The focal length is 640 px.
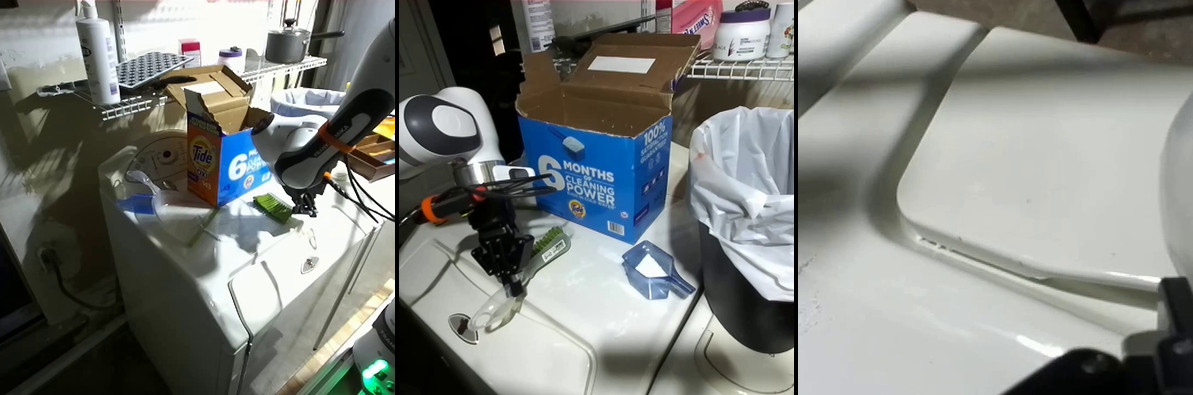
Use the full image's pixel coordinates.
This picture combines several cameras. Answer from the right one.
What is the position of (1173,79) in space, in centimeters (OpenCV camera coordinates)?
(8.1, -5.4, 28.6)

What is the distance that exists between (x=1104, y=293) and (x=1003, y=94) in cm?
12.0

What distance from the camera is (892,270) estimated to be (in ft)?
0.873

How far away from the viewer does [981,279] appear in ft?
0.816

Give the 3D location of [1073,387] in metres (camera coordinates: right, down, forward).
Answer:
(0.014, 0.034, 0.110)

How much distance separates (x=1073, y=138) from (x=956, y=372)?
112mm

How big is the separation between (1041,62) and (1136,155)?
0.084 metres

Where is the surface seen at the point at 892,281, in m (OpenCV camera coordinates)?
(-0.041, 0.034, 0.264)

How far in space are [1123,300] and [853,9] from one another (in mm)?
255

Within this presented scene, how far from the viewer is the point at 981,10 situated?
148.0 cm

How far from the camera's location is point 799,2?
0.417 metres

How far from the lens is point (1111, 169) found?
26.1 cm

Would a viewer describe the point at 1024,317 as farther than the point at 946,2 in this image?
No

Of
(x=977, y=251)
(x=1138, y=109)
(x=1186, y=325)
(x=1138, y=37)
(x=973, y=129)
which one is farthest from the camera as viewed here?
(x=1138, y=37)

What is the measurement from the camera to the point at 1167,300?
0.497 feet

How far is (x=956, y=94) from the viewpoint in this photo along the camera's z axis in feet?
1.056

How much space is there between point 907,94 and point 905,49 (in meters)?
0.040

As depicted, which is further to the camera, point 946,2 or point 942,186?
point 946,2

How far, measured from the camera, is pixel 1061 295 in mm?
238

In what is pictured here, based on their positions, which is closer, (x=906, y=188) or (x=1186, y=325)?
(x=1186, y=325)

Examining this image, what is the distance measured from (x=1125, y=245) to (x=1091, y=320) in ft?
0.105

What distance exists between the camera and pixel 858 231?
283 mm

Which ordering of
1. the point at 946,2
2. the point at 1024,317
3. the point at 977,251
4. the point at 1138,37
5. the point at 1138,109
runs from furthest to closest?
the point at 946,2
the point at 1138,37
the point at 1138,109
the point at 977,251
the point at 1024,317
